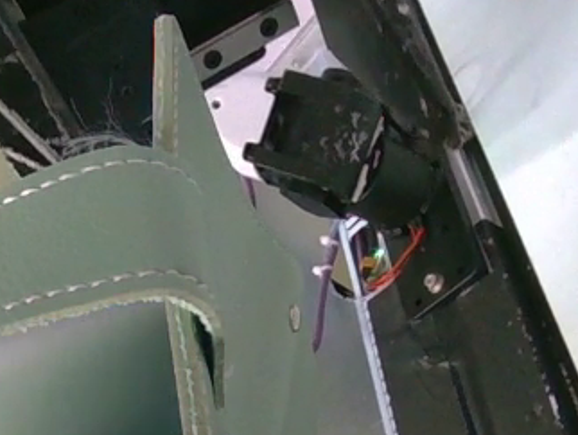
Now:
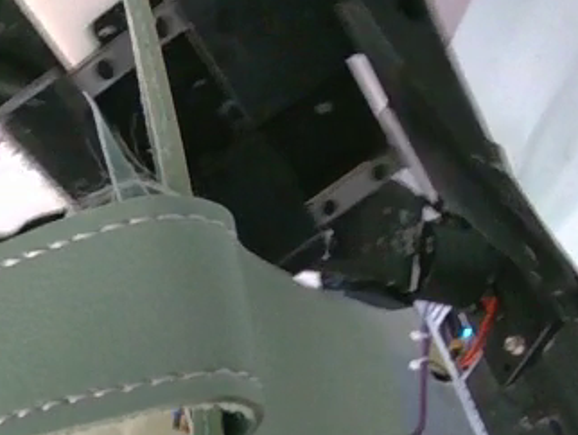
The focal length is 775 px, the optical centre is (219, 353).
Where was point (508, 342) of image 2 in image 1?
[429, 278]
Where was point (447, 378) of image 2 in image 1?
[349, 294]
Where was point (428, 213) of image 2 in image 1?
[383, 124]
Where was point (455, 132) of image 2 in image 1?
moved
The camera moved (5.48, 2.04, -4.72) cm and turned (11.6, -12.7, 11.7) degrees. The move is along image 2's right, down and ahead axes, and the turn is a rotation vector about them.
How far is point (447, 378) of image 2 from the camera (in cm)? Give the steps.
In image 1: (349, 294)
Lens distortion: small
Corrected for the turn = (349, 294) rotated by (-11.6, 12.7, -11.7) degrees = (536, 407)
Shift in x = 536 - 447 = 89 px
Pixels from centre = 536 - 219 = 317 px
Depth = (focal length * move right - pixels from centre * move ahead) / shift = (775 * 5.48 - 317 * (-4.72)) / 89 = (4247 - (-1496.24)) / 89 = 5743.24 / 89 = 64.5 cm
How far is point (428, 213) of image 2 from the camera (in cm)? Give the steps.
In image 1: (383, 124)
Lens distortion: small
Corrected for the turn = (383, 124) rotated by (-11.6, 12.7, -11.7) degrees = (525, 231)
Shift in x = 525 - 428 = 97 px
Pixels from centre = 525 - 219 = 306 px
Depth = (focal length * move right - pixels from centre * move ahead) / shift = (775 * 5.48 - 306 * (-4.72)) / 97 = (4247 - (-1444.32)) / 97 = 5691.32 / 97 = 58.7 cm
